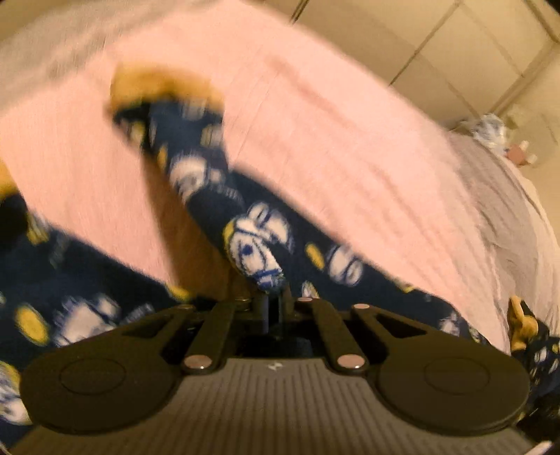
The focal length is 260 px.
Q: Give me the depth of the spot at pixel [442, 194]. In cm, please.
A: 57 cm
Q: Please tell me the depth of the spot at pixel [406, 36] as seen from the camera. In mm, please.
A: 1246 mm
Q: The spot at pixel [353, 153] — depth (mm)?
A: 446 mm
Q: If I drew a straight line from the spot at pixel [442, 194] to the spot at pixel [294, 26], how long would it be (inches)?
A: 31 in
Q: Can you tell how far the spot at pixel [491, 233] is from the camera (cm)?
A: 62 cm
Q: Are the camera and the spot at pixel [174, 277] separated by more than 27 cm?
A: No
